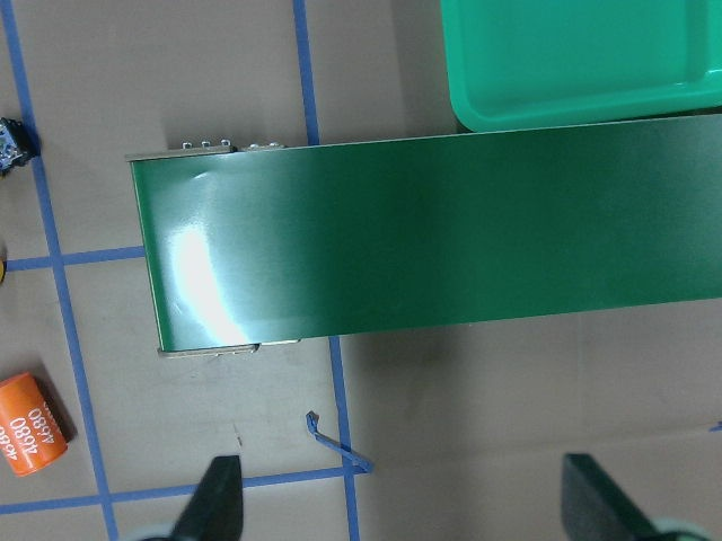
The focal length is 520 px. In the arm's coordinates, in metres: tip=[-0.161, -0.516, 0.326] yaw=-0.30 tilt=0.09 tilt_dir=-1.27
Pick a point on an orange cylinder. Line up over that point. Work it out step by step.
Orange cylinder: pixel (34, 442)
Going straight down, the gripper lands at: (362, 286)
Error right in the image ≈ -0.288 m
Error up in the image ≈ -0.141 m
Image right, in the arm's axes = (cos(yaw), sin(yaw)) = (cos(-0.30), sin(-0.30)) = (0.955, -0.296)
Image up, in the arm's axes = (-sin(yaw), cos(yaw)) = (0.296, 0.955)
Move = error right · image right + error up · image up = -0.288 · (0.955, -0.296) + (-0.141) · (0.296, 0.955) = (-0.317, -0.049) m
New position = tip + move = (-0.161, -0.516) + (-0.317, -0.049) = (-0.478, -0.565) m
Distance to move = √((-0.317)² + (-0.049)²) = 0.321 m
Lined up before moving (within 0.02 m)? 0.321 ≥ 0.02, so no
